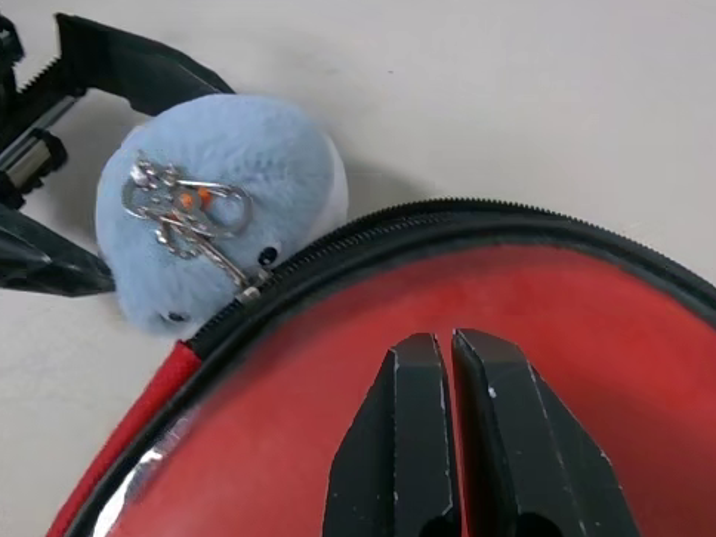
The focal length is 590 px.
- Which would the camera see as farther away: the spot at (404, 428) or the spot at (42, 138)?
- the spot at (42, 138)
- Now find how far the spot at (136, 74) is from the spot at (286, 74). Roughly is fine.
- approximately 8cm
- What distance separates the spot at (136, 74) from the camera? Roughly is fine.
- approximately 21cm
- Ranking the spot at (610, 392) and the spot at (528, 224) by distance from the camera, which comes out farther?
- the spot at (528, 224)
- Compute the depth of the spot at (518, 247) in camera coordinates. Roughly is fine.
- approximately 15cm
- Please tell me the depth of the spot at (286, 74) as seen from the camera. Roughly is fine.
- approximately 28cm
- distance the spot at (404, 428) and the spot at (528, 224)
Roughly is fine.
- approximately 9cm
